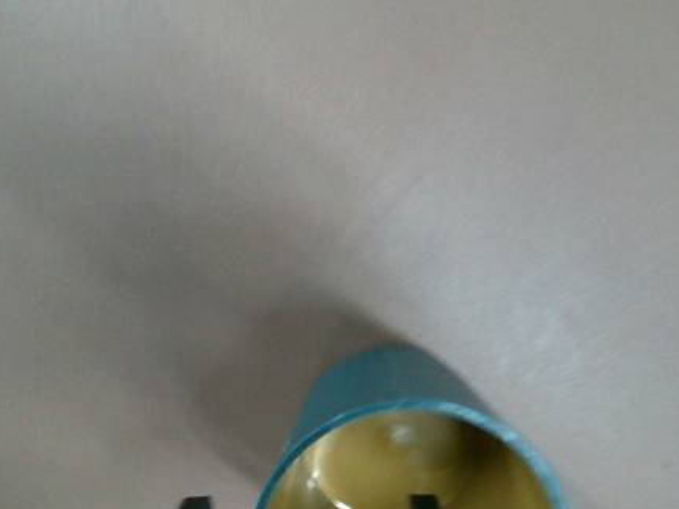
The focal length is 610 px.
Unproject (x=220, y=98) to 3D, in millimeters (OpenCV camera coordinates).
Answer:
(-45, -60, 239)

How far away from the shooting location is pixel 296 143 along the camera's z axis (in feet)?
0.782

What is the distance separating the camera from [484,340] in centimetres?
23.6

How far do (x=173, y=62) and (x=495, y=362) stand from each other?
170 mm

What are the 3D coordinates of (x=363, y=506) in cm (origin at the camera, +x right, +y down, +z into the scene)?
(1.0, 9.9, 23.1)

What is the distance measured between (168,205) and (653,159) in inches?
7.39

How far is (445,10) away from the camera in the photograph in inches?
9.30

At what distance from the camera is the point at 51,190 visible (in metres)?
0.242

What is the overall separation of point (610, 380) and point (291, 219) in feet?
0.462

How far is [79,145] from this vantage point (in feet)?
0.791

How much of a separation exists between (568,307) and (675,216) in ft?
0.176

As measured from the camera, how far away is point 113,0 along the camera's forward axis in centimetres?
24.0

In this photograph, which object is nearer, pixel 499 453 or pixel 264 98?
pixel 499 453

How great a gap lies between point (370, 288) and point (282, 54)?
0.095m

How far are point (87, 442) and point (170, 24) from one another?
6.61 inches

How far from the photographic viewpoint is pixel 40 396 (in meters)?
0.242

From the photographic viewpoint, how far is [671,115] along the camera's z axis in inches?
9.19

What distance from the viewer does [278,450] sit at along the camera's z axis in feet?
0.783

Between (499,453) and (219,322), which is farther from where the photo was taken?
(219,322)

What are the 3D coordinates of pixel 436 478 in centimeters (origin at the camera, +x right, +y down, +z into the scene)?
(3.8, 8.7, 23.0)

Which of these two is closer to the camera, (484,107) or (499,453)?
(499,453)
